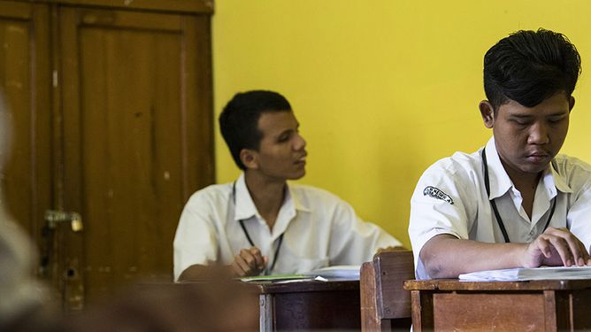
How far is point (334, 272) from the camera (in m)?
2.69
